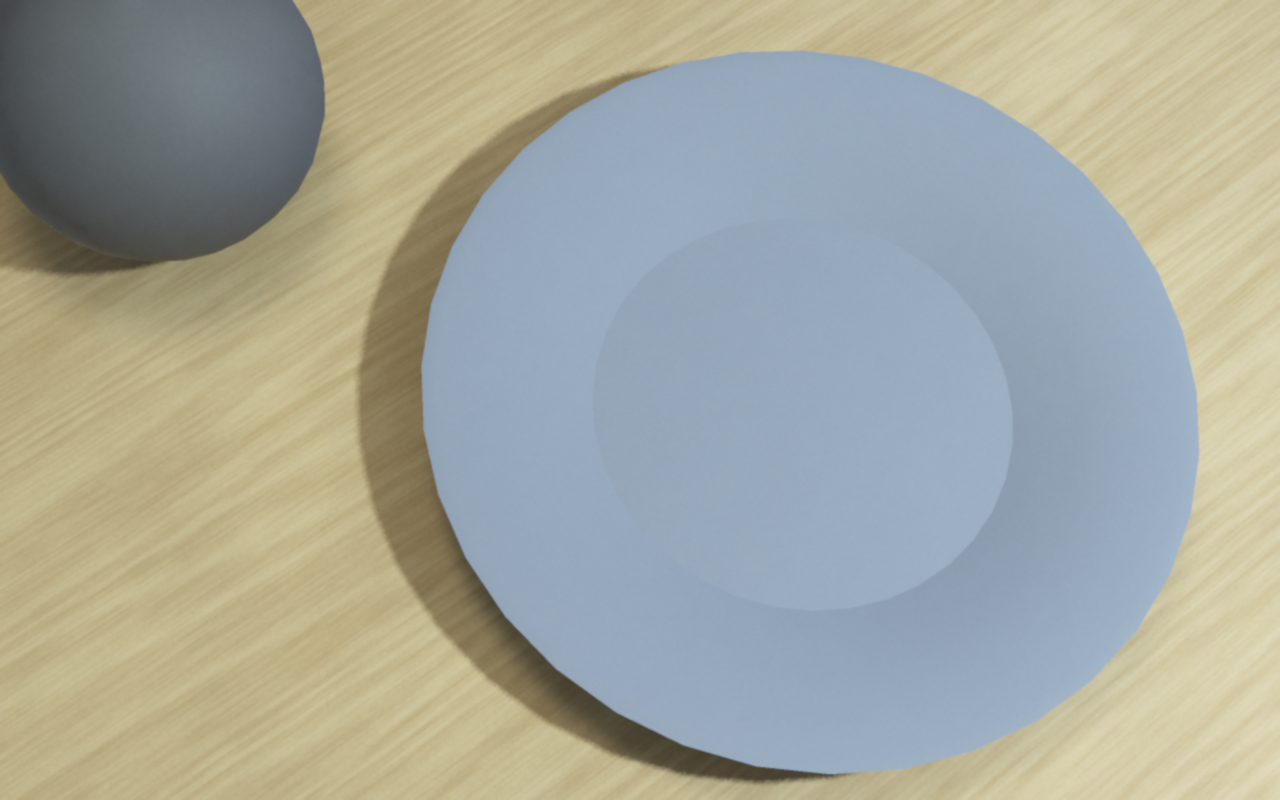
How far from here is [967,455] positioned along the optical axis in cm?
34.4

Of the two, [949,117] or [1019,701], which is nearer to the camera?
[1019,701]

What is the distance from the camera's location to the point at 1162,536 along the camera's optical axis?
1.068 feet

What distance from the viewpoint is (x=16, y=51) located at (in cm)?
30.0

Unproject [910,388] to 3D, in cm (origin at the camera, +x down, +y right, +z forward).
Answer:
(-0.2, 5.7, 34.9)

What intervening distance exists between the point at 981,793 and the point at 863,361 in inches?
3.59

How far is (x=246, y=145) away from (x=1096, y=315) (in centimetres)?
17.6

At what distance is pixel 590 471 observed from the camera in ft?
1.097

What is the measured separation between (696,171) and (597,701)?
11.6cm

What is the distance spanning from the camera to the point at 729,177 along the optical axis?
360 mm

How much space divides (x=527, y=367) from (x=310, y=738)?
0.084 metres

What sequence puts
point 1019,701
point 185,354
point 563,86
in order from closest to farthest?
point 1019,701, point 185,354, point 563,86

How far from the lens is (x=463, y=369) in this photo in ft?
1.084

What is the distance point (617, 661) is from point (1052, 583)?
8.8 centimetres

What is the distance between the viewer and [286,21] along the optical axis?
31.7cm

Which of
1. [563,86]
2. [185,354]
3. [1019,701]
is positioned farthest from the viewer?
[563,86]

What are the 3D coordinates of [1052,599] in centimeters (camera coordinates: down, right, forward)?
(3.9, 8.1, 32.4)

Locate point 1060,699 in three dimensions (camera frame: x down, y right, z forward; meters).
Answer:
(0.056, 0.079, 0.311)

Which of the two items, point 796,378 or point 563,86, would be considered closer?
point 796,378

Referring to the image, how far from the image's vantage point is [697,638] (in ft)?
1.042

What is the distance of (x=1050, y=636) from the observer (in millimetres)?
319

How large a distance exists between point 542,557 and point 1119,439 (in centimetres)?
12.0
